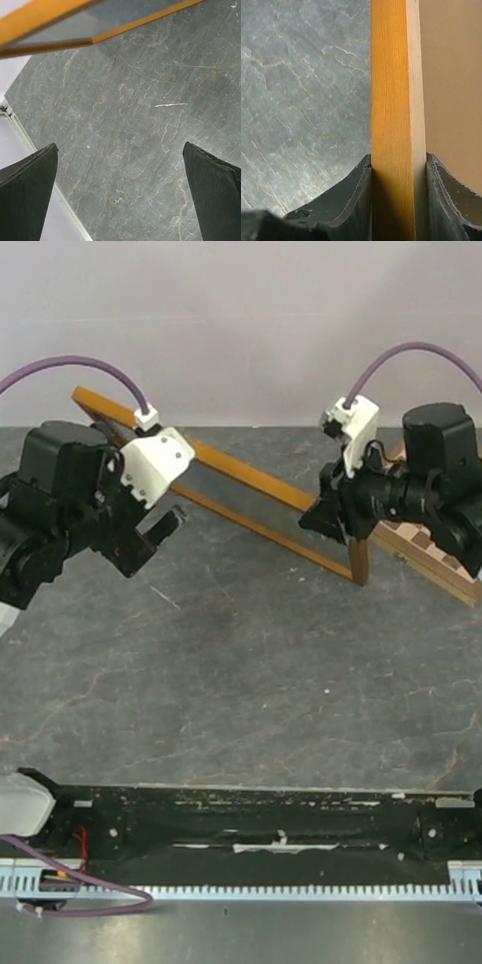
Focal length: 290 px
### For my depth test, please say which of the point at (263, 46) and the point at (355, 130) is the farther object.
the point at (263, 46)

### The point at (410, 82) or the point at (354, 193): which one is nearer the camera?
the point at (354, 193)

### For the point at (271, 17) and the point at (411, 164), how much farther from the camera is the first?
45.3 cm

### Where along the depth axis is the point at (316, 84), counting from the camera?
50.5 cm

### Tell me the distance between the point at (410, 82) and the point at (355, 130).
34.5 cm

